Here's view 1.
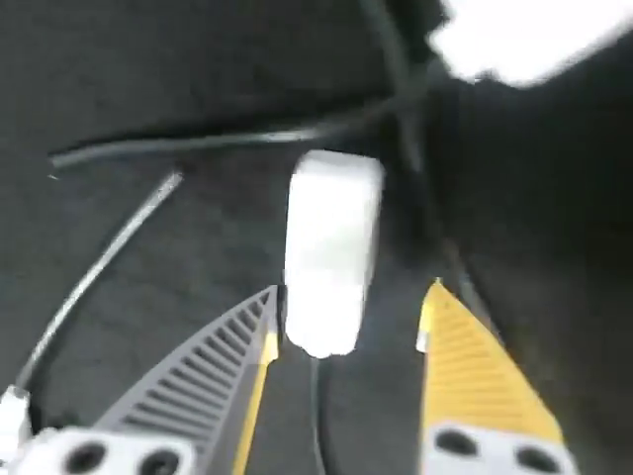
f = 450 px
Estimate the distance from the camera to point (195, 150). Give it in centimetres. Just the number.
14.8
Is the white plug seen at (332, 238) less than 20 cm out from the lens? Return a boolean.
True
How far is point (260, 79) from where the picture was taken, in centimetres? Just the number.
13.4
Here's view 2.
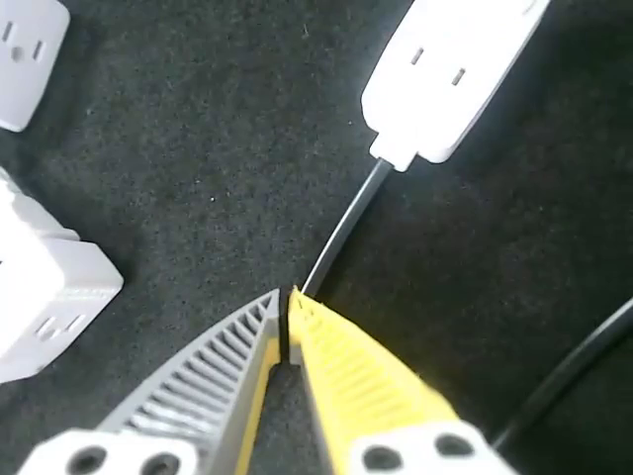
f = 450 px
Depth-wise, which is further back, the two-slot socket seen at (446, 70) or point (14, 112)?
point (14, 112)
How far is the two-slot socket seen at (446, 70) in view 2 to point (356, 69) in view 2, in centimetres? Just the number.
3.9
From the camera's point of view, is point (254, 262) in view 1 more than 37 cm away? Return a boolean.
False
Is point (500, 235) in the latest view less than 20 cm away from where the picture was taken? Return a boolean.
True
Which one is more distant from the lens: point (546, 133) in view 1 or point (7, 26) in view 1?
point (7, 26) in view 1
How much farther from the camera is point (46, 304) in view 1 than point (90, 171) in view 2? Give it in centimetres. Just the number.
2.8
